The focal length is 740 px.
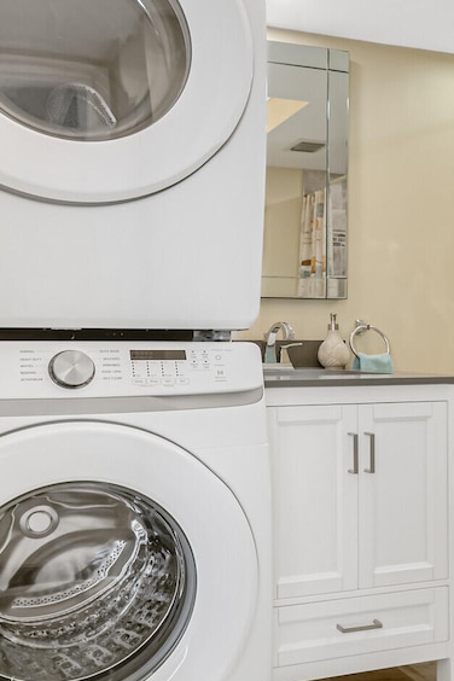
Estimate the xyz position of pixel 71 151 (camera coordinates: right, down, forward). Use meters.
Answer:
(-0.24, -0.29, 1.13)

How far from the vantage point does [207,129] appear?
1.21m

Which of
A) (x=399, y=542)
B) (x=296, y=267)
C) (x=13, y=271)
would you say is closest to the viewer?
(x=13, y=271)

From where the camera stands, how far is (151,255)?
3.95 feet

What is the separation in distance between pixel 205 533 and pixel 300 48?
197cm

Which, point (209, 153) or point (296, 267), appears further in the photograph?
point (296, 267)

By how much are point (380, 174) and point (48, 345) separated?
6.20 ft

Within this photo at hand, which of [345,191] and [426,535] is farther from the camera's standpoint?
[345,191]

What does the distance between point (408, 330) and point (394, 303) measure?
115mm

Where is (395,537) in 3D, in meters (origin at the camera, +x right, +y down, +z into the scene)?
(0.40, 0.46, 1.74)

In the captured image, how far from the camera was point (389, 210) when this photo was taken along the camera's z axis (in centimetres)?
273

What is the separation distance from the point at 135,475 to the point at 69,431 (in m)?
0.12

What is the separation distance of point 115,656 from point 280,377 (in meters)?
0.72

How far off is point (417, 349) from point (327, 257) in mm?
507

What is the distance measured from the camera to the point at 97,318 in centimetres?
117

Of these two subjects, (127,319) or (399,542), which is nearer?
(127,319)

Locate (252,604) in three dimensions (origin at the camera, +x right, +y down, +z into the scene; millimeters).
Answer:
(43, 438, 1220)

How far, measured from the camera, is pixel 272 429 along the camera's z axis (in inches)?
64.3

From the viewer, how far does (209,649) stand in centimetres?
118

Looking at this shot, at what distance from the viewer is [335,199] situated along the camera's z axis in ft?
8.58

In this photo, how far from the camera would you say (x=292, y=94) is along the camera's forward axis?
257cm

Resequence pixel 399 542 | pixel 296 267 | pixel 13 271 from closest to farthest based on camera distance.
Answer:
1. pixel 13 271
2. pixel 399 542
3. pixel 296 267

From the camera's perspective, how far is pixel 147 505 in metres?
1.18
